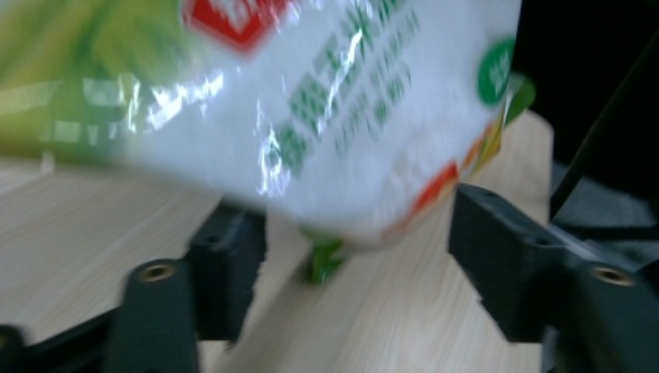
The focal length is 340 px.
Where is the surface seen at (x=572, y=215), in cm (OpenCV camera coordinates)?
(97.2, 11.3, 133.8)

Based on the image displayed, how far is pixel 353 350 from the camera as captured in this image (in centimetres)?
17.0

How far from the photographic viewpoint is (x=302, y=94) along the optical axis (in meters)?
0.088

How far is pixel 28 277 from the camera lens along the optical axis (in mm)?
152

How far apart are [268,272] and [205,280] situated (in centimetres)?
11.8

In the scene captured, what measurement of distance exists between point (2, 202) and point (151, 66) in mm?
161

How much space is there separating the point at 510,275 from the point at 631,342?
27 millimetres

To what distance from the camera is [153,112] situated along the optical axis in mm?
76

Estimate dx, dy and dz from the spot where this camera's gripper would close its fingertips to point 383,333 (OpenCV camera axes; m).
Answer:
(0.019, 0.071, 0.066)

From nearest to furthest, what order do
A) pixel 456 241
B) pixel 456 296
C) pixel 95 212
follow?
pixel 456 241, pixel 95 212, pixel 456 296

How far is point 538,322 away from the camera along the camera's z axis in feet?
0.244

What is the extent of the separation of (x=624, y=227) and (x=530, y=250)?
1588mm

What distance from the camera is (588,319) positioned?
0.058 metres

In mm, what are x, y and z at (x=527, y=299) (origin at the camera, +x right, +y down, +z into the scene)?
(43, 24, 73)

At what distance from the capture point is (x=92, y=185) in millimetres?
189

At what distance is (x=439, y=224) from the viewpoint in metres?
0.241

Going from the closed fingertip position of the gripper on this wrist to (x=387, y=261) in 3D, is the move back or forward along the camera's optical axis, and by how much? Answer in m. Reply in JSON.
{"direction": "forward", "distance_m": 0.096}

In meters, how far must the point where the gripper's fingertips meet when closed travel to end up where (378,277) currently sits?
0.100

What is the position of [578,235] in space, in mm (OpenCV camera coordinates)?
(941, 183, 1264)

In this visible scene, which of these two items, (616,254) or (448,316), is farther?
(616,254)

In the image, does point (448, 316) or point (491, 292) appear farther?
point (448, 316)

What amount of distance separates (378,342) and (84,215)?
0.169m

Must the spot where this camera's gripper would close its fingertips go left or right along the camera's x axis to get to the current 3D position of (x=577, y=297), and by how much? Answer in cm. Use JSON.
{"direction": "right", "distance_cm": 3.7}

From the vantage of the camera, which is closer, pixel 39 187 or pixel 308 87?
pixel 308 87

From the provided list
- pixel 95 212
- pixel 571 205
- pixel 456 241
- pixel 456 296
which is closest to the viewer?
pixel 456 241

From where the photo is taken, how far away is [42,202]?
6.91 inches

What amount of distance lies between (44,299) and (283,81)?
15.2 cm
